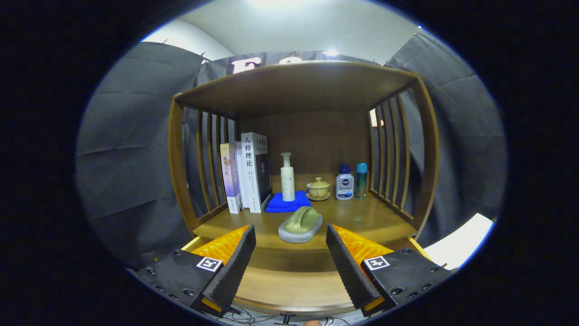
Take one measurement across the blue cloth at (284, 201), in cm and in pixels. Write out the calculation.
Actual size ≈ 12.4 cm
Opposite edges: (268, 204), (309, 199)
Size in pixels = √((309 − 268)² + (204 − 199)²) = 41 px
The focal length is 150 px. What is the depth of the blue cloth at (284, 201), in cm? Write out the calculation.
Distance = focal length × actual size ÷ size in pixels = 150 × 12.4 ÷ 41 = 45.4 cm
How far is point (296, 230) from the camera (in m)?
0.266
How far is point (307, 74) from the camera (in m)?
0.234
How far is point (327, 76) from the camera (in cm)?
24.0
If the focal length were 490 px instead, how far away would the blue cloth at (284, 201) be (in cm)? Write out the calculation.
Distance = focal length × actual size ÷ size in pixels = 490 × 12.4 ÷ 41 = 148.2 cm
